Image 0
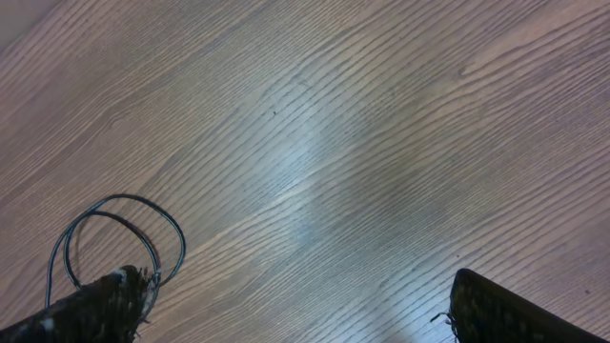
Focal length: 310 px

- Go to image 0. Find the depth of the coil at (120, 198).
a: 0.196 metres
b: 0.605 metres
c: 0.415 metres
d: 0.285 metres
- c
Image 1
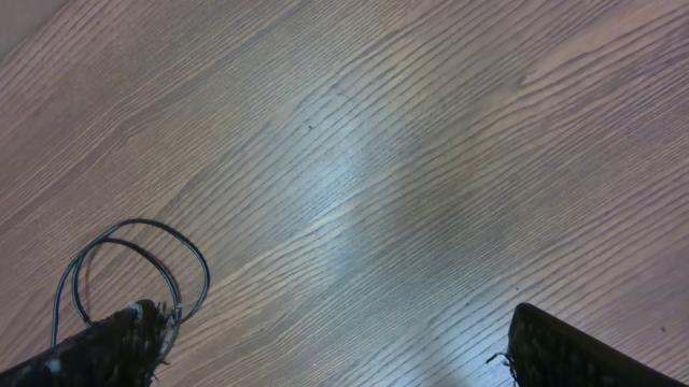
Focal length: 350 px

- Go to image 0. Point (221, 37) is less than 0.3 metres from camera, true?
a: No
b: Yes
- a
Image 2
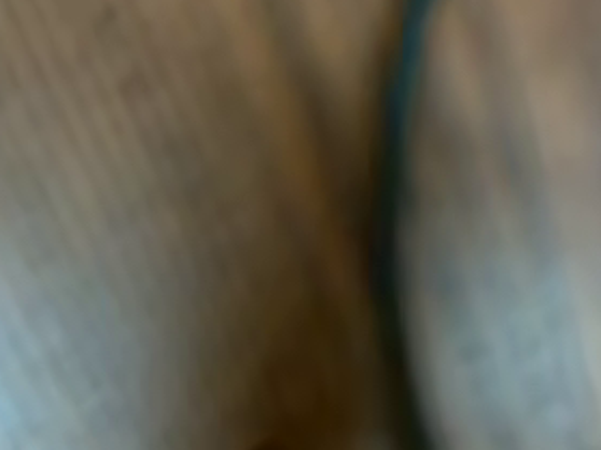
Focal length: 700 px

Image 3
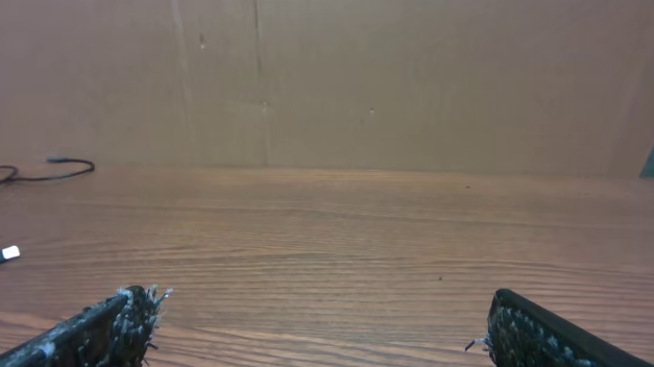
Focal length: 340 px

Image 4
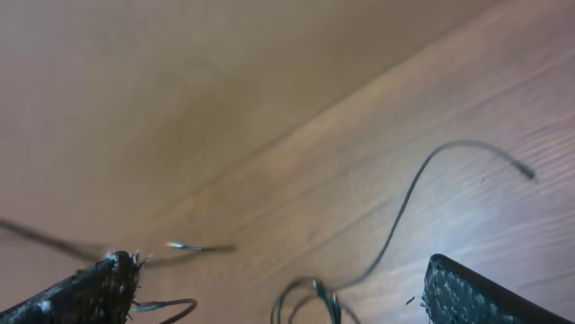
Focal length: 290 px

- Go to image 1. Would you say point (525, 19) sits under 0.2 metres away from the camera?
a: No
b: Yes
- a
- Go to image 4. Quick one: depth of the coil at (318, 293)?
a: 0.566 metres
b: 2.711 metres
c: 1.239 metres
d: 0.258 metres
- a
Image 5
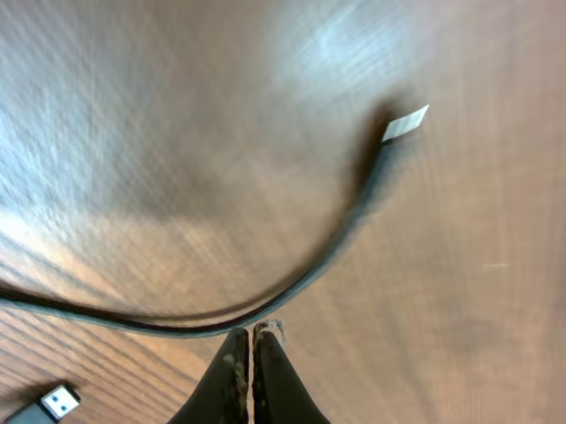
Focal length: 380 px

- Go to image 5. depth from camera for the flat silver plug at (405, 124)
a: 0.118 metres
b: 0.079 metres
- a
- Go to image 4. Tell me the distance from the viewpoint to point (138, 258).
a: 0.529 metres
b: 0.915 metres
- b
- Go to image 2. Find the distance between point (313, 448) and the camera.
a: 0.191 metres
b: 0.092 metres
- b
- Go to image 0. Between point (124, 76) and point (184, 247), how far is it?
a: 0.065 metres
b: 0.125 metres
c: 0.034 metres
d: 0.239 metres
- d
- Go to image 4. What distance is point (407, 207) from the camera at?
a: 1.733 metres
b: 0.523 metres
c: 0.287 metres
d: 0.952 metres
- b
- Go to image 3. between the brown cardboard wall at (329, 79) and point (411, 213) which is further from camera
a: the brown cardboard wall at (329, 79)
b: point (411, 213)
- a
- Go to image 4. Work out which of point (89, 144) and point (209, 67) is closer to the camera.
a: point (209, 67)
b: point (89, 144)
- a
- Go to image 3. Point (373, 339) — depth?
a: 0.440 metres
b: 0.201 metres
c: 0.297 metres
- c
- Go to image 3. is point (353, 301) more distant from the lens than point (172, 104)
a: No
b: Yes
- a
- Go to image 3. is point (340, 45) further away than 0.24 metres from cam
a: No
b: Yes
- b
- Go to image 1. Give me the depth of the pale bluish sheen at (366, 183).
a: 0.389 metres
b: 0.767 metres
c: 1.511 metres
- a
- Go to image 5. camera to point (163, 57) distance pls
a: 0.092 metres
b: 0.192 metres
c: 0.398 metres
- a
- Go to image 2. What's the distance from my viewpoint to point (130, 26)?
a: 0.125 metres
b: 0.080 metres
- b
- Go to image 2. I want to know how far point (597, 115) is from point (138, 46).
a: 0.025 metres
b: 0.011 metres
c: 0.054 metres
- c
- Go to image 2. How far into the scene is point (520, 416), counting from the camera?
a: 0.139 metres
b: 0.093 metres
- b
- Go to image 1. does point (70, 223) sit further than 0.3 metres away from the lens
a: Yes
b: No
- a
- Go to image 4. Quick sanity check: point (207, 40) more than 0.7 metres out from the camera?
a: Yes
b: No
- b
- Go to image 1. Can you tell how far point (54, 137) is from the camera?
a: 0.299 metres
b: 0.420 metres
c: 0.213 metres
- b
